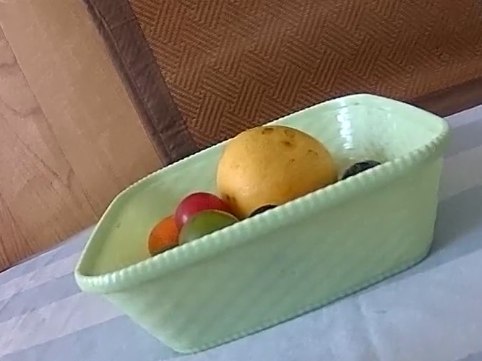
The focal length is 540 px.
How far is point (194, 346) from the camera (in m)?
0.235
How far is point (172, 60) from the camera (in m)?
0.477
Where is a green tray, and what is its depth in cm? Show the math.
Pixel: (329, 244)
Edge pixels: (100, 294), (442, 155)
Apparent size = √((442 − 100)² + (294 − 155)²) = 369 px
Real size ≈ 14.4 cm
Distance from the camera = focal length × real size / apparent size = 540 × 14.4 / 369 = 21.1 cm
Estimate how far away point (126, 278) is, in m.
0.201
